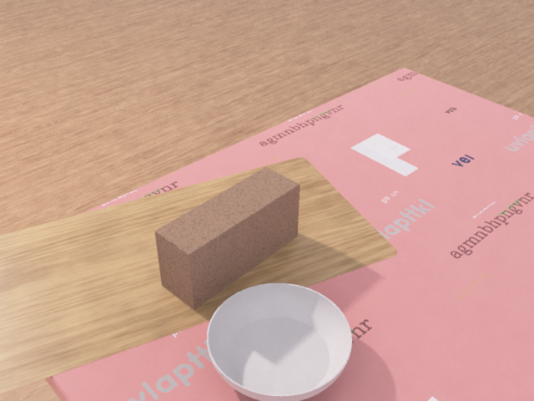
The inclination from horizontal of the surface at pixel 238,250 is 90 deg.
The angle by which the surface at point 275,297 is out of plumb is 30 deg.
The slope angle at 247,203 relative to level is 0 deg.
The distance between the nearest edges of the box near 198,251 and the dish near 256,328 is 3.9 centimeters.
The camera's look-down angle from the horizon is 36 deg.
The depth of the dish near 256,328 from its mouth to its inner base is 3.2 centimeters.
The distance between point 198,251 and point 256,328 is 10.5 centimeters.
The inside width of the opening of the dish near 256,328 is 14.1 centimeters.
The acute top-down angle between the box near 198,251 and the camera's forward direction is 43 deg.
